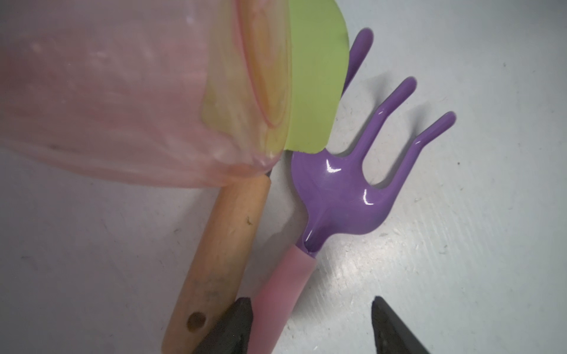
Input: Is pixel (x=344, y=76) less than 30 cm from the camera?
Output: Yes.
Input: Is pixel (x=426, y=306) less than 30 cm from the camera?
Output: Yes.
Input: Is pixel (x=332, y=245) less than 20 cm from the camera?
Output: Yes.
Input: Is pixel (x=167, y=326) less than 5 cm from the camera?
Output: No.
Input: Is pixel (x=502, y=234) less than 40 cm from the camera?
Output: Yes.
